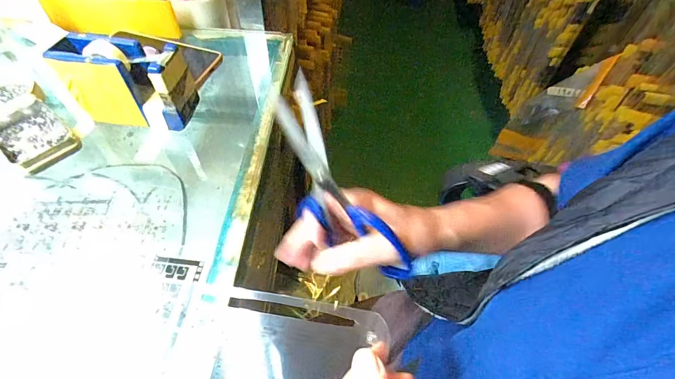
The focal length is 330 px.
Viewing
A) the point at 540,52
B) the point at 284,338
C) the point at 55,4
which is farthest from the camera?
the point at 540,52

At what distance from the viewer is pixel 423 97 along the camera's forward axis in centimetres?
162.5

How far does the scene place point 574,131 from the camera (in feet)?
2.92

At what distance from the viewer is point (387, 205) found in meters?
0.28

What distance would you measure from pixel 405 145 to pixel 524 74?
0.58m

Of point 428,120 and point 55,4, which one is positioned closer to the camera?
point 55,4

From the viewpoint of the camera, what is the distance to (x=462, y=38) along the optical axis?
6.188 ft

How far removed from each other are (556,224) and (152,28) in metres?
0.56

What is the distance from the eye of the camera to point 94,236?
11.78 inches

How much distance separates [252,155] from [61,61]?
19.8cm

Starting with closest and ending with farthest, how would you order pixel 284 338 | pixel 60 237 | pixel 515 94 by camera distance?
pixel 284 338
pixel 60 237
pixel 515 94

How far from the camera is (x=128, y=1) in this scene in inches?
18.26

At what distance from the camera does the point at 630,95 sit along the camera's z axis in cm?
72.7

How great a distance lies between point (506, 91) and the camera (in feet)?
4.28

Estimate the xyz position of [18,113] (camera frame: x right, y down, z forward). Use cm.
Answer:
(-35.5, -8.5, 37.3)

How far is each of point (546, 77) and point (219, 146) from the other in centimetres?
110.2

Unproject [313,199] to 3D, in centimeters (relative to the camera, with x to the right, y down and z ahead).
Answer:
(-2.0, 0.8, 27.6)

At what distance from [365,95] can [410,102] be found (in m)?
0.23

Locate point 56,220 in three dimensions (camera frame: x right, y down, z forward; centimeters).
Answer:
(-25.4, 2.8, 30.2)

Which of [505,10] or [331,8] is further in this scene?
[505,10]

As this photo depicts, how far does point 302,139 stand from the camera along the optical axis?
0.23 meters

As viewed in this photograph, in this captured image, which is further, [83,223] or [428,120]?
[428,120]

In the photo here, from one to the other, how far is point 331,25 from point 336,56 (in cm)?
12.8
